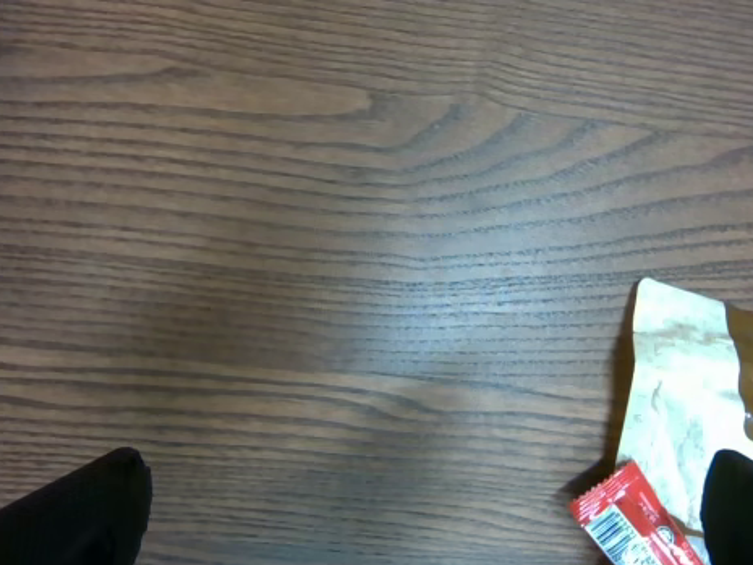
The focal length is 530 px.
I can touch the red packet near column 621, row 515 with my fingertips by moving 8.2 cm right, 10.2 cm down and 8.0 cm forward.
